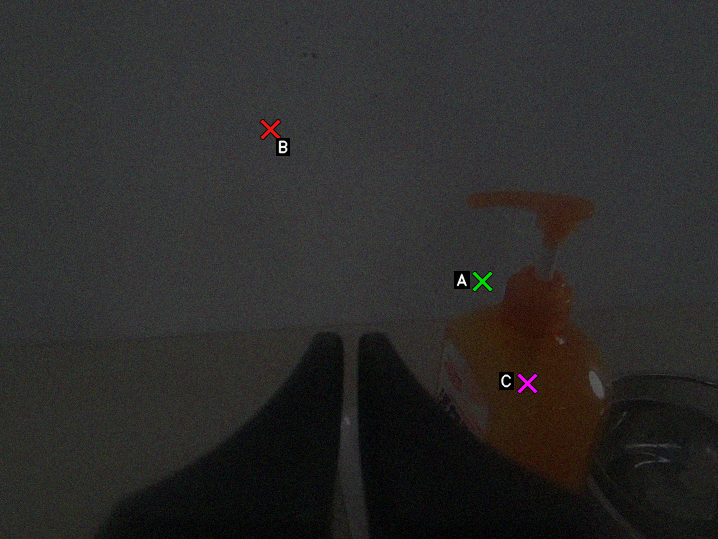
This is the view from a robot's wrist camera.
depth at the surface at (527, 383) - 29.5 cm.
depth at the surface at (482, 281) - 66.6 cm.
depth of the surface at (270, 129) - 53.3 cm.
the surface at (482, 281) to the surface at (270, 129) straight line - 31.1 cm.
